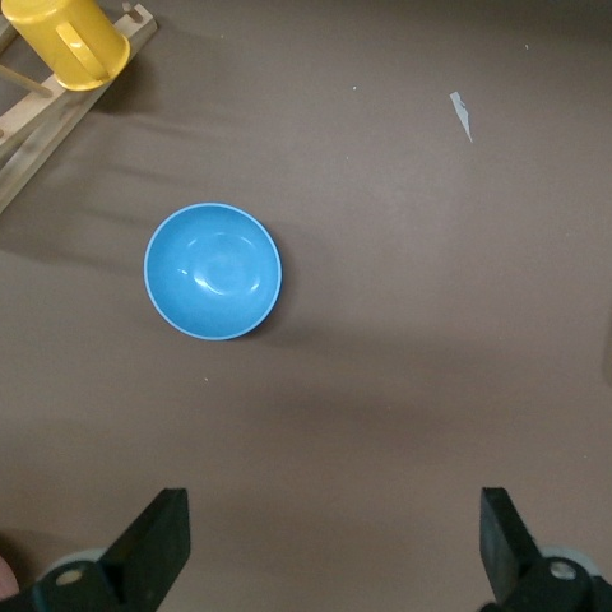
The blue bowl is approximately five inches in width.
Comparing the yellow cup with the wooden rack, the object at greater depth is the wooden rack.
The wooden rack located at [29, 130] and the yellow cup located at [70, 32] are four inches apart.
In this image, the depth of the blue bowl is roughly twenty-one inches.
